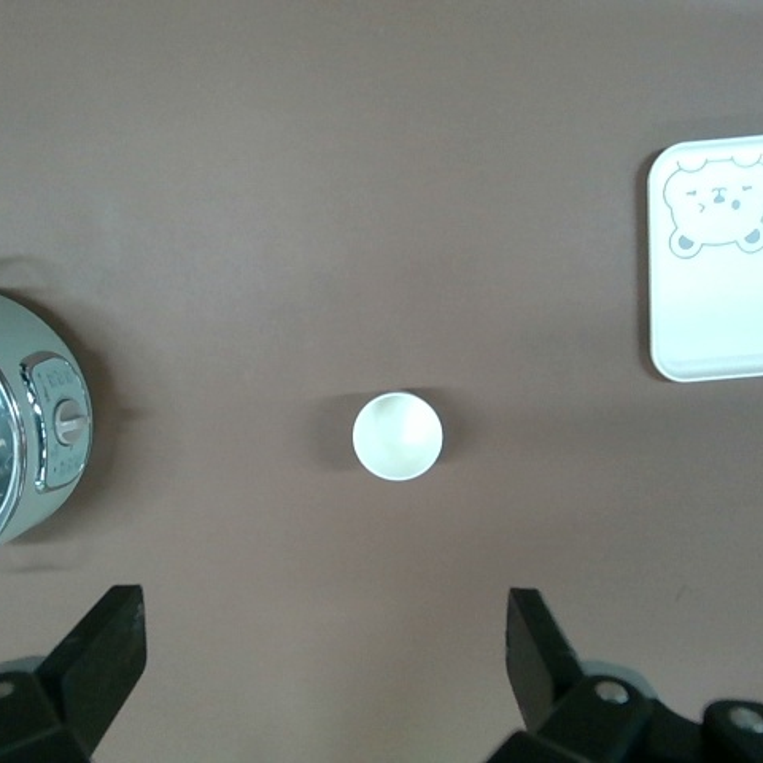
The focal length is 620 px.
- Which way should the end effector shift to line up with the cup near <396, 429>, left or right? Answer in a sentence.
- Relative to the end effector, the cup near <396, 429> falls on the right.
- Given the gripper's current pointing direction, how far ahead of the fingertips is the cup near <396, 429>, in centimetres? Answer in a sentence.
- In the gripper's forward direction, the gap from the tips to the cup near <396, 429> measures 36.9 cm.
